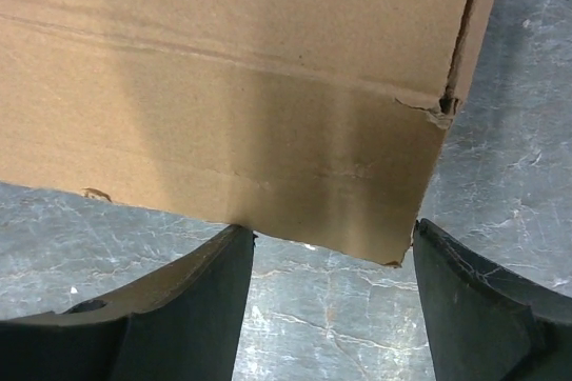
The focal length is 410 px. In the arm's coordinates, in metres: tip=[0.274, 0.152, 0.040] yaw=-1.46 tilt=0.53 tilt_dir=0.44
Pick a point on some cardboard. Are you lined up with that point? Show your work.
Cardboard: pixel (249, 77)
Where the gripper would land: (331, 229)
Offset right in the picture ≈ -0.015 m
Offset up in the picture ≈ 0.058 m
Picture right, in the arm's axes = (cos(yaw), sin(yaw)) = (cos(-1.46), sin(-1.46)) = (0.111, -0.994)
Picture up, in the arm's axes = (-sin(yaw), cos(yaw)) = (0.994, 0.111)
Move = offset right × picture right + offset up × picture up = -0.015 × (0.111, -0.994) + 0.058 × (0.994, 0.111) = (0.056, 0.021) m
New position = tip + move = (0.274, 0.152) + (0.056, 0.021) = (0.330, 0.173) m
Length of the move = √(0.056² + 0.021²) = 0.060 m
Lined up (within 0.02 m)? 0.060 ≥ 0.02, so no
